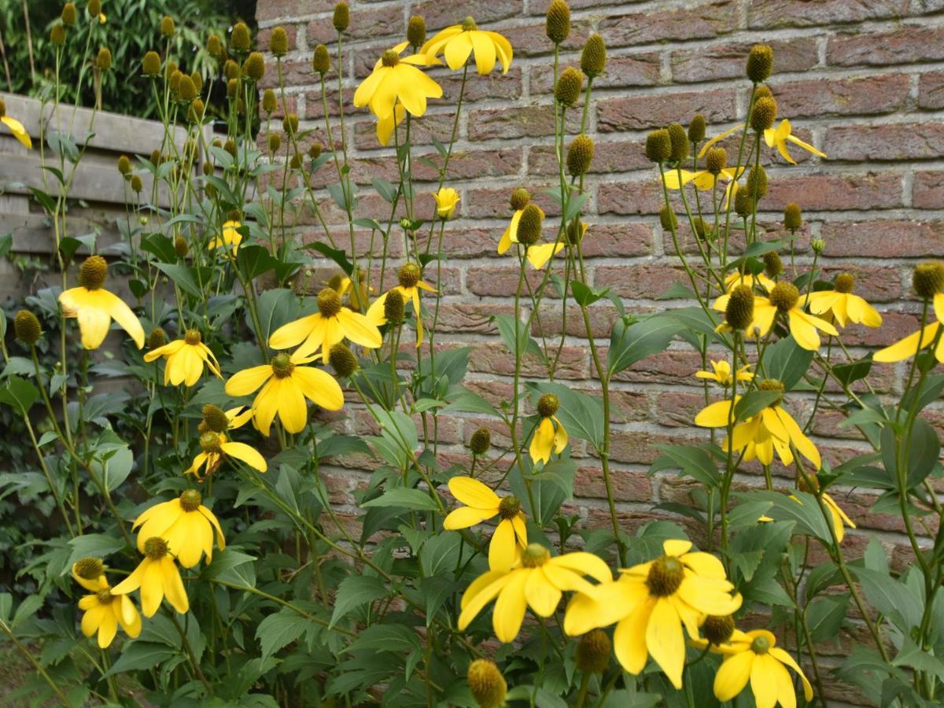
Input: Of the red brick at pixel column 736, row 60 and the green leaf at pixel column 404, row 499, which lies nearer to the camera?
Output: the green leaf
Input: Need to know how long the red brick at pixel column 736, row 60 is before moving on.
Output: 0.2 m
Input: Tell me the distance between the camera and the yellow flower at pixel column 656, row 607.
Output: 0.9 m
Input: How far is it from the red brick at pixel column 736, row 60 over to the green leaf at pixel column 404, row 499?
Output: 0.8 m
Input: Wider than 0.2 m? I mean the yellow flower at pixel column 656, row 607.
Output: no
